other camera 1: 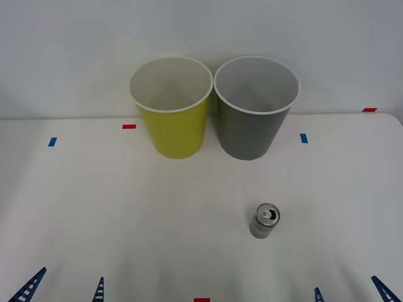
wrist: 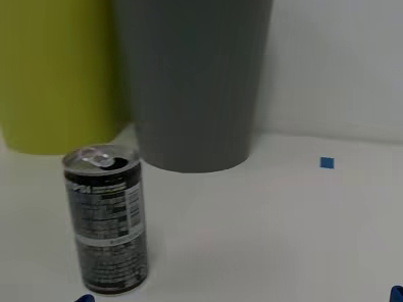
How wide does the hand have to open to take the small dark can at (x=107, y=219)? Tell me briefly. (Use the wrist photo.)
2.0 inches or so.

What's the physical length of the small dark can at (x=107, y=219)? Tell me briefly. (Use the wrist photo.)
Looks like 4.4 inches.

